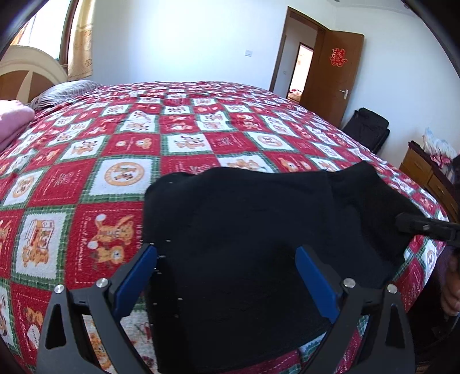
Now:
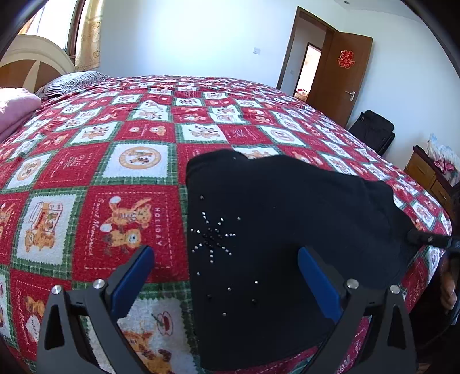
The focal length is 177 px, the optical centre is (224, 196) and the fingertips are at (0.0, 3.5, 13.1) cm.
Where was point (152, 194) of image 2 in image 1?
[134, 211]
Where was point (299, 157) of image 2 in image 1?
[286, 163]
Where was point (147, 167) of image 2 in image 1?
[131, 183]
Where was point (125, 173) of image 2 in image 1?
[110, 190]
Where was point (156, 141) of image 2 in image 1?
[141, 155]
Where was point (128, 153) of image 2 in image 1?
[114, 169]
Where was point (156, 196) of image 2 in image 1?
[138, 213]
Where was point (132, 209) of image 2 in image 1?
[116, 227]
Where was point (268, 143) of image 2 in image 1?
[254, 150]
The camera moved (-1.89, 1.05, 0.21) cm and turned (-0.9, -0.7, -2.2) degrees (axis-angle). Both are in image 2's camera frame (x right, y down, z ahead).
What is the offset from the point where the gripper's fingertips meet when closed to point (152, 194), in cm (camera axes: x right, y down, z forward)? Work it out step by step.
In image 1: (134, 211)
Lens distortion: too large to triangulate
Depth by eye ≈ 15.5 cm
Right of the camera ≈ -6.7 cm
Down from the camera ≈ -0.2 cm
From the fingertips = (right, down, depth) - fingertips = (-6.7, -0.2, 15.5) - (0.0, 3.5, 13.1) = (-6.7, -3.7, 2.4) cm
Between the fingers? no
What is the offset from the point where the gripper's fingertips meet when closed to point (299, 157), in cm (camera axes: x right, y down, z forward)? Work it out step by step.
In image 1: (286, 163)
Lens distortion: small
Corrected for the turn = (286, 163) rotated by (0.9, 0.7, 2.2) degrees = (290, 162)
Disparity in x = 290 - 299 = -9 px, too small to triangulate
Depth by eye ≈ 27.4 cm
Right of the camera ≈ 12.7 cm
Down from the camera ≈ -6.6 cm
From the fingertips = (right, down, depth) - fingertips = (12.7, -6.6, 27.4) - (0.0, 3.5, 13.1) = (12.7, -10.1, 14.3) cm
Between the fingers? no
